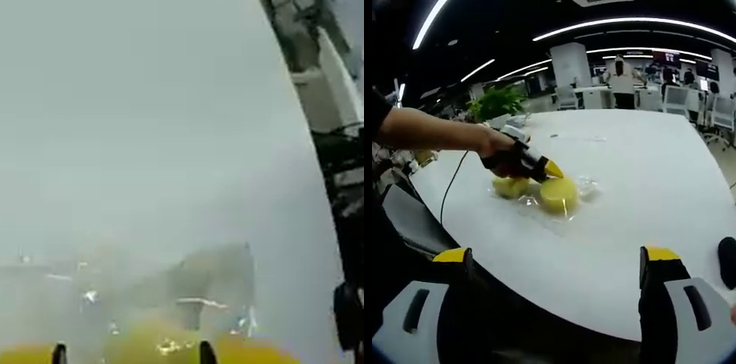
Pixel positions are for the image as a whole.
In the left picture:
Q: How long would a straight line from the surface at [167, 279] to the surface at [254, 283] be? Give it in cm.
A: about 10.2 cm
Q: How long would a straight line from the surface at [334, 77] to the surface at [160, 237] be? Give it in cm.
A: about 180.2 cm
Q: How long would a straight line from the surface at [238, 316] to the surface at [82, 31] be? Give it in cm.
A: about 19.4 cm
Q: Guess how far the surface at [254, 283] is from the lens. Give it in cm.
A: about 26.1 cm
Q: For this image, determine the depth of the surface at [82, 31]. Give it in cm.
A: about 18.1 cm
